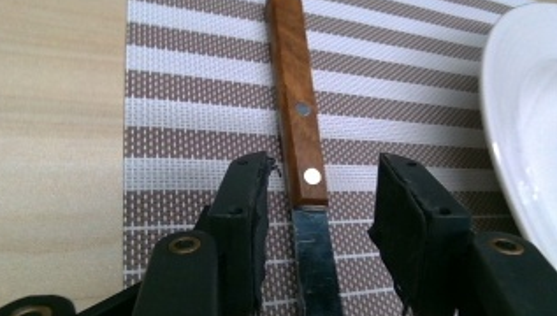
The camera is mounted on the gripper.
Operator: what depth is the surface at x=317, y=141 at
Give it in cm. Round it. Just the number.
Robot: 14
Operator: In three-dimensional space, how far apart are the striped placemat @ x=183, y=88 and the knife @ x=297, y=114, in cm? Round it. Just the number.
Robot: 4
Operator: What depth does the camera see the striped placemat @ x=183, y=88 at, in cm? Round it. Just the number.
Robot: 14
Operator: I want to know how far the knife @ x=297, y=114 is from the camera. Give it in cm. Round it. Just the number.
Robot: 14
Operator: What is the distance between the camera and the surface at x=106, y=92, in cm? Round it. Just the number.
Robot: 13
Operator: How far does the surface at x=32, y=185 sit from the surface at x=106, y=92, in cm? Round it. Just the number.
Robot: 4
